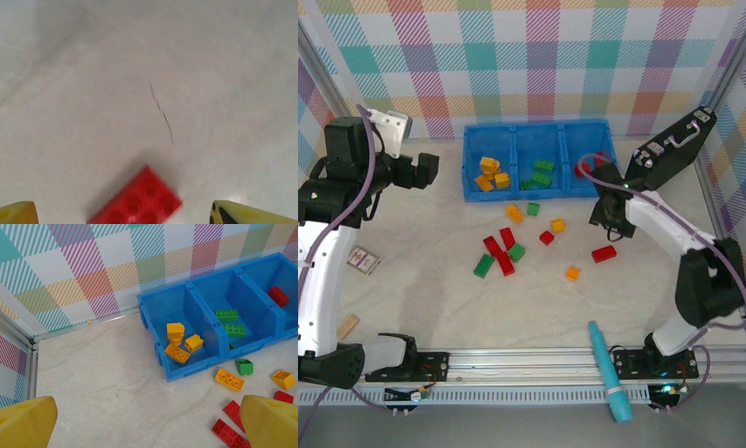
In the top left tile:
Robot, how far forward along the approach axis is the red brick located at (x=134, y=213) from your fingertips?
approximately 6.0 centimetres
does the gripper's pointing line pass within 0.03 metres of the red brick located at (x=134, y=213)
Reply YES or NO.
NO
